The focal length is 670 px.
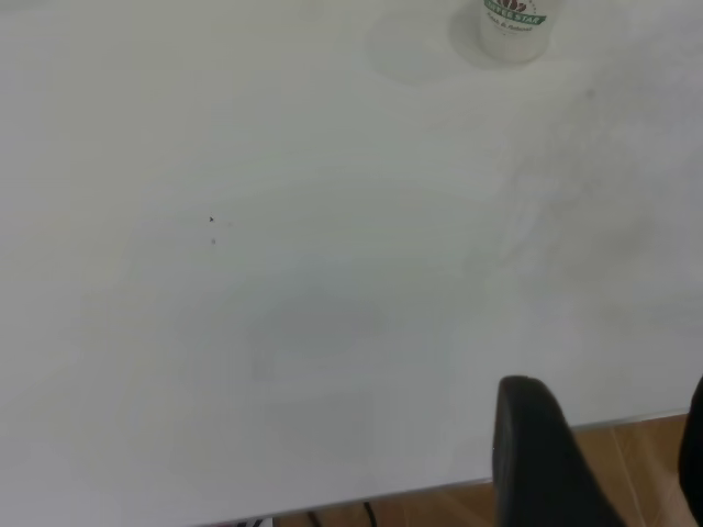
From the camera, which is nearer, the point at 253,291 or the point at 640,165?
the point at 253,291

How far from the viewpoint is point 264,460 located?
18.32 inches

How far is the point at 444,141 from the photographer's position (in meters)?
0.582

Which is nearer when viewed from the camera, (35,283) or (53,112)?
(35,283)

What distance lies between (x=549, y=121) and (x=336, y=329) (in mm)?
265

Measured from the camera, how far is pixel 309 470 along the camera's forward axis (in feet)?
1.515

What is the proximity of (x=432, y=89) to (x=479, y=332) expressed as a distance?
23.5 cm

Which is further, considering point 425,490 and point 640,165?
point 640,165

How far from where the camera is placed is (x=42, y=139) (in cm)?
59.4

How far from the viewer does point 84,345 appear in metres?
0.507

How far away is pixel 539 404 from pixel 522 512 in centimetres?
3.3

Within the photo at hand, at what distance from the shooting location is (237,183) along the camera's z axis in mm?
568

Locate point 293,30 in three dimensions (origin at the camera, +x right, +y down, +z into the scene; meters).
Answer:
(-0.062, -0.230, 0.644)

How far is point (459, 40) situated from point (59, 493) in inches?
19.78

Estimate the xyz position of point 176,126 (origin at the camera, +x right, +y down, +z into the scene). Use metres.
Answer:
(-0.161, -0.128, 0.596)

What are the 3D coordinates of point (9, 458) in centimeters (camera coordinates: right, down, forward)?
(-24.2, 13.0, 47.1)

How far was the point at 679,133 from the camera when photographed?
57.7 centimetres

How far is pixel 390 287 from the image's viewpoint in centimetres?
52.1

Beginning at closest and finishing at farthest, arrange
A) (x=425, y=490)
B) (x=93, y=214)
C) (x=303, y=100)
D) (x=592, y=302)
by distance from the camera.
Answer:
(x=425, y=490), (x=592, y=302), (x=93, y=214), (x=303, y=100)

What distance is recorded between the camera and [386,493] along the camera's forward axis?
45.4 cm

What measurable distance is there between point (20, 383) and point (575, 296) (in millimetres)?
416

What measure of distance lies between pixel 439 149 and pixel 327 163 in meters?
0.097

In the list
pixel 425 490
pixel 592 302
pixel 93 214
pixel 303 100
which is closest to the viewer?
pixel 425 490
